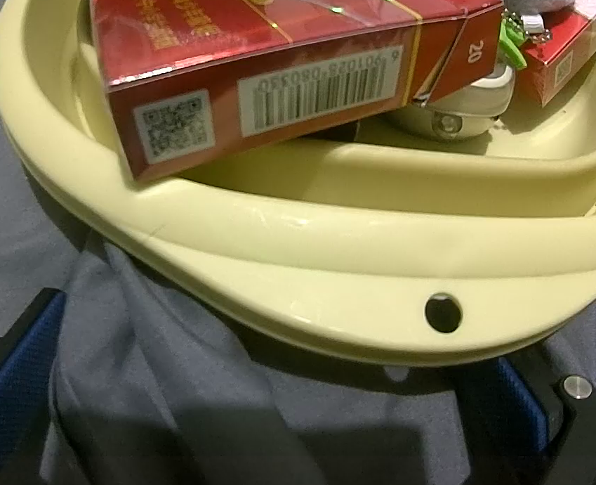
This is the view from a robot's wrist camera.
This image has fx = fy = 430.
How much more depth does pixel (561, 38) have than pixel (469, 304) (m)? 0.034 metres
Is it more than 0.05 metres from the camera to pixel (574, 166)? yes
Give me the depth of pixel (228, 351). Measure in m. 0.084 metres
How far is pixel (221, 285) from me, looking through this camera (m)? 0.069 metres
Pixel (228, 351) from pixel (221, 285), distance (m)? 0.022 metres
